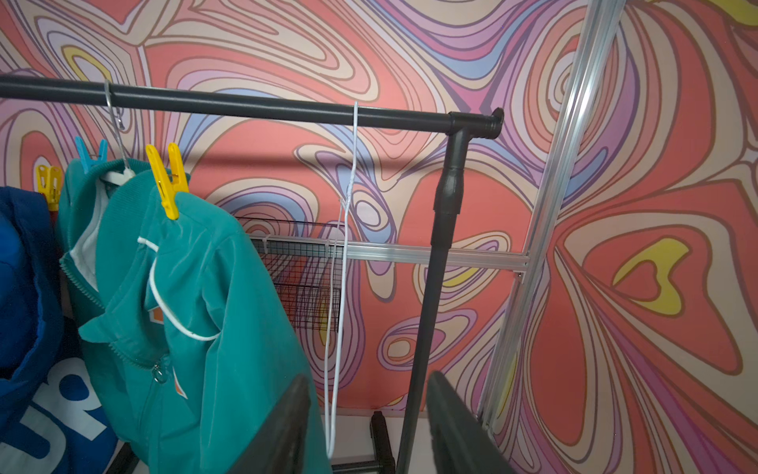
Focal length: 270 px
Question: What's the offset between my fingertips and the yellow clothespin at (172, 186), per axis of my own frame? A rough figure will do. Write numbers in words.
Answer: Left: seventeen centimetres, up: two centimetres, forward: fifteen centimetres

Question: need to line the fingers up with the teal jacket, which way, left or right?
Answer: Left

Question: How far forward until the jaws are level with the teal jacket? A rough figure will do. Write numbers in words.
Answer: Ten centimetres

